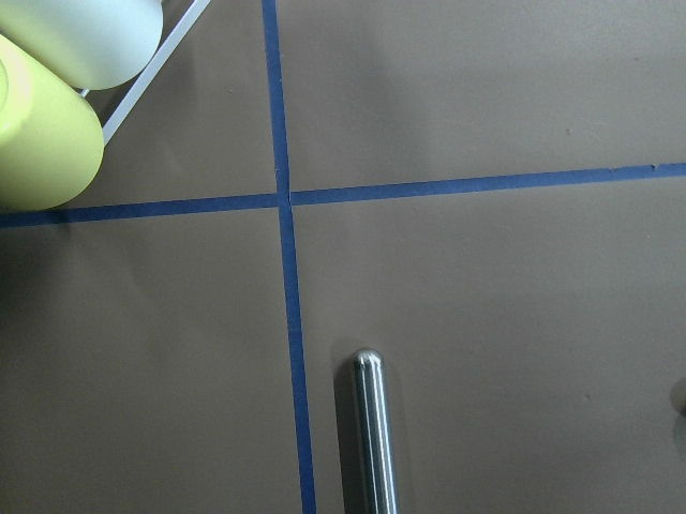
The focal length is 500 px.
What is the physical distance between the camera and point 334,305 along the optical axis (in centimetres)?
35.4

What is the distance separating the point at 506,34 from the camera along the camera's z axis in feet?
1.154

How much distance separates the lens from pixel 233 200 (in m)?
0.352

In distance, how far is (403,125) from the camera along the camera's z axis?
35.2 cm

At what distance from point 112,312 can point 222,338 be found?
0.080 m

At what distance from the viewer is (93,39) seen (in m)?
0.236

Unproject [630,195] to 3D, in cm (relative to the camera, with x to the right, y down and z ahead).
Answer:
(20.5, -4.6, 35.5)

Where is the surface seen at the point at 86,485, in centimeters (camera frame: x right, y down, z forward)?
(-18.2, 16.0, 35.2)

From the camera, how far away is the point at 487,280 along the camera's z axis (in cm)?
35.5

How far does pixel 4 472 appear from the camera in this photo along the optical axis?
35.0 cm

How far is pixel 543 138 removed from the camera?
0.354 metres

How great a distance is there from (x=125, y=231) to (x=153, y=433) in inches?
5.66

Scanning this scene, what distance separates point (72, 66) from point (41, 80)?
1.43 inches

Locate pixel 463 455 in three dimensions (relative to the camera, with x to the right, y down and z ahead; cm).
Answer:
(8.6, 14.0, 35.7)

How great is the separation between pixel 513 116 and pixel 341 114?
0.122 meters

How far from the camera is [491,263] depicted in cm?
35.5

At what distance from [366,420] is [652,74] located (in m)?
0.318

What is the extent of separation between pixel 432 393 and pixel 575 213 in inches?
6.44
